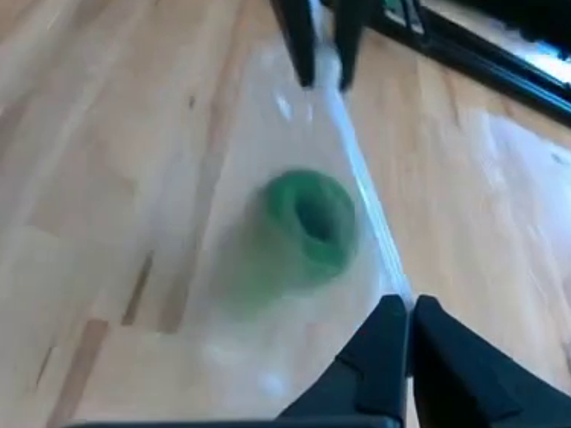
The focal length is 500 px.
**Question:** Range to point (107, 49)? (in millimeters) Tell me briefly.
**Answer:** The depth is 365 millimeters.

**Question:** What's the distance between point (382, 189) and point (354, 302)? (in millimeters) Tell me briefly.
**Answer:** Somewhere around 112 millimeters.

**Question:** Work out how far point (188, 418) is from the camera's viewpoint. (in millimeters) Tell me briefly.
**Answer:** Depth: 237 millimeters.

